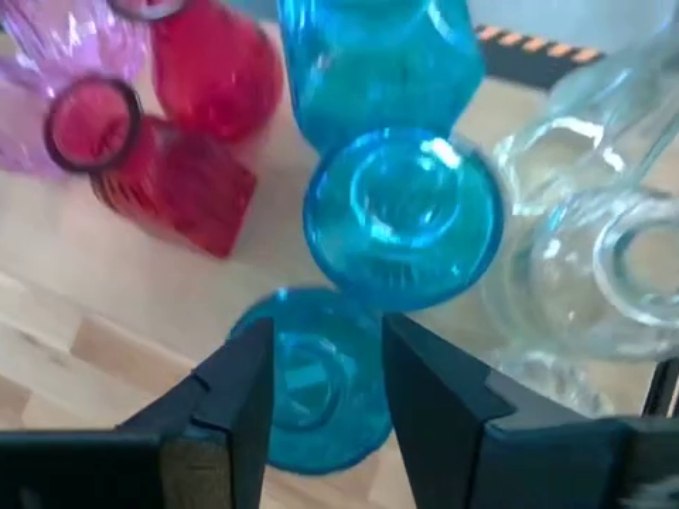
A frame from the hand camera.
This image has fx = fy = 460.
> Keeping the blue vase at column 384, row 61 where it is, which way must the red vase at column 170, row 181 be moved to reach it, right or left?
right
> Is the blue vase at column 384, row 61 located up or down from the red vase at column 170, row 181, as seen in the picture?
up
